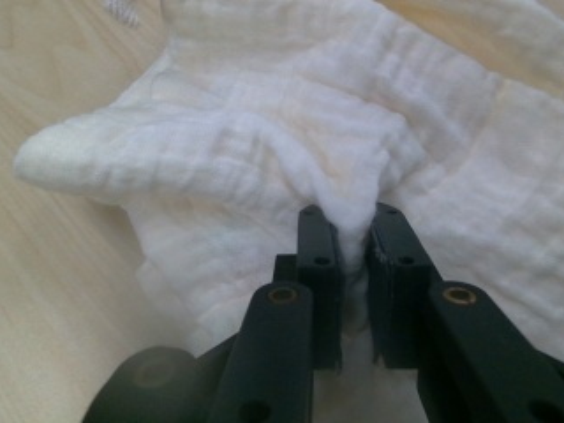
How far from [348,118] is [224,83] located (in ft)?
0.15

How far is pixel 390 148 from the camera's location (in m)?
0.11

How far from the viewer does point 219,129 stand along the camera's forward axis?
0.12m

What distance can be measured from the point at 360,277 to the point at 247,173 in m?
0.04

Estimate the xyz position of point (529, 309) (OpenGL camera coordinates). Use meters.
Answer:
(0.058, -0.023, -0.085)

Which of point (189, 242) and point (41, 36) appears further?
point (41, 36)

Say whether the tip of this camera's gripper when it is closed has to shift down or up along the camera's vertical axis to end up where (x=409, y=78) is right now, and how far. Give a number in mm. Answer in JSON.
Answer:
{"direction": "up", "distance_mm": 47}

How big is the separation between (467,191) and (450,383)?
0.182ft

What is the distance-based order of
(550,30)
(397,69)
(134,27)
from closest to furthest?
(550,30)
(397,69)
(134,27)

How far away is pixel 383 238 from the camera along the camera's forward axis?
8.3cm

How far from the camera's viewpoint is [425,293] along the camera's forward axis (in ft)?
0.23

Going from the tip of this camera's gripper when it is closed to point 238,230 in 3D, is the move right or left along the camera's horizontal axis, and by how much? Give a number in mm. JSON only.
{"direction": "left", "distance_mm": 30}

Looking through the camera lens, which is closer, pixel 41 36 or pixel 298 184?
pixel 298 184

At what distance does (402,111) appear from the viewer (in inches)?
4.47

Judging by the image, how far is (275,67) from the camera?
0.13 metres

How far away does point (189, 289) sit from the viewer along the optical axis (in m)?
0.10

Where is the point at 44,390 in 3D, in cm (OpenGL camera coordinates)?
(-7.5, -5.7, -12.7)

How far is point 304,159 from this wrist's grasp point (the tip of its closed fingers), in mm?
25

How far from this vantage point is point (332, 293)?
0.08 metres

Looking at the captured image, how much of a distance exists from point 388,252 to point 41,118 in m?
0.15

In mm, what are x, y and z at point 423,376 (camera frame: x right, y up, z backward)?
(27, -31, -71)

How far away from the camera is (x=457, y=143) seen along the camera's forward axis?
106 mm

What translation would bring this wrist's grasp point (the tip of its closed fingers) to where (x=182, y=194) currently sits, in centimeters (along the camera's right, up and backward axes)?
(-4.7, 1.1, -0.5)

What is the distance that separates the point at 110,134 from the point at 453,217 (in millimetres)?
104

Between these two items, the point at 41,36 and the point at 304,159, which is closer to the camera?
the point at 304,159

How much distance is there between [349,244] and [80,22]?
153mm

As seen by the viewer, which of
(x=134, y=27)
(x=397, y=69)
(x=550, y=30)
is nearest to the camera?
(x=550, y=30)
